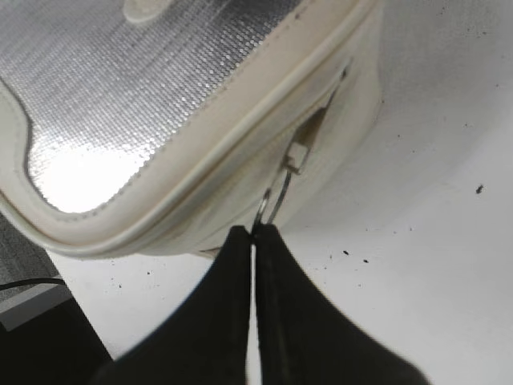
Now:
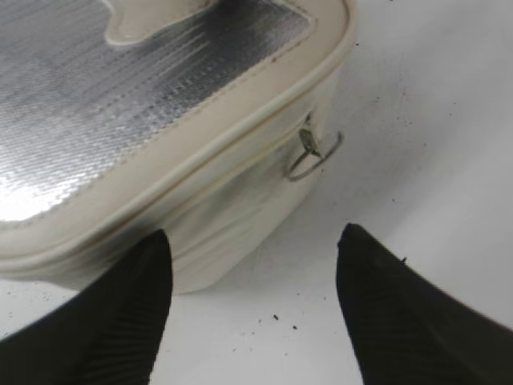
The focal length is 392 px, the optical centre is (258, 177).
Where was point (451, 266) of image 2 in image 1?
out of view
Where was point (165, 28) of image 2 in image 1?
out of view
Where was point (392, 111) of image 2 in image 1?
[461, 21]
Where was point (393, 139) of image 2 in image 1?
[464, 53]
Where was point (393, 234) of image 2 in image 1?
[466, 161]
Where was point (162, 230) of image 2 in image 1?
on the gripper
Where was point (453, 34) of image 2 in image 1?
out of view
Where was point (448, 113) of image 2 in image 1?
out of view
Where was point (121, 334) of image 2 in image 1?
on the gripper
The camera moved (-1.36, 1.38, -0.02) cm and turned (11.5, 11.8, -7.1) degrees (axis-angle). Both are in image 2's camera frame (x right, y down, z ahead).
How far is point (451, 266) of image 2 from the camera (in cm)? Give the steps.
Same point in image 1: out of view, so can't triangulate
Estimated depth: about 20.9 cm
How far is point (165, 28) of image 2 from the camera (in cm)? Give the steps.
Same point in image 1: out of view, so can't triangulate
Estimated depth: about 13.6 cm
